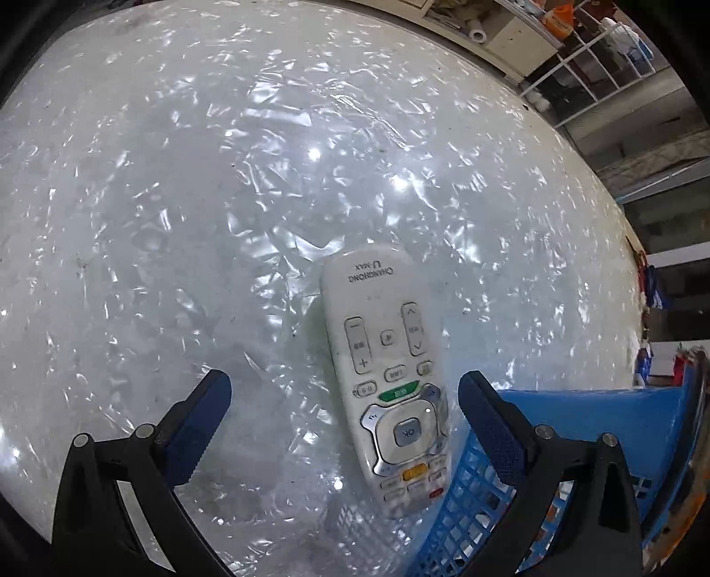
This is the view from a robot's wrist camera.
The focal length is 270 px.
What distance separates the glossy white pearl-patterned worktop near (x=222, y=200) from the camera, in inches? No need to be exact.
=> 5
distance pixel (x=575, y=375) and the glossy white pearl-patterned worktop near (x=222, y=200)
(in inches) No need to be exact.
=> 13
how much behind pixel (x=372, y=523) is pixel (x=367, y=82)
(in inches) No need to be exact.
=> 1
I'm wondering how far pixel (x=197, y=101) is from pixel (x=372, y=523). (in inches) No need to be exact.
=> 11
